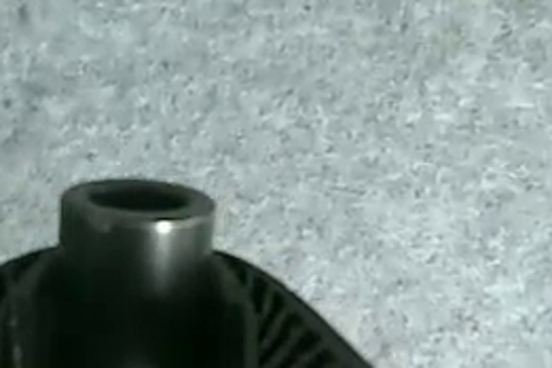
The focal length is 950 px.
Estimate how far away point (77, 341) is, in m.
0.119
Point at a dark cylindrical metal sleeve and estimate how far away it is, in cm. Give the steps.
Pixel: (127, 352)
Edge pixels: (53, 339), (199, 343)
Size in the image = sqrt((199 - 53)^2 + (343 - 339)^2) = 146 px
Actual size ≈ 1.8 cm
Depth = focal length * actual size / size in the image = 950 * 1.8 / 146 = 11.7 cm
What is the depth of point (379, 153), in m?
0.244
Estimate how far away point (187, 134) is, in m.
0.233
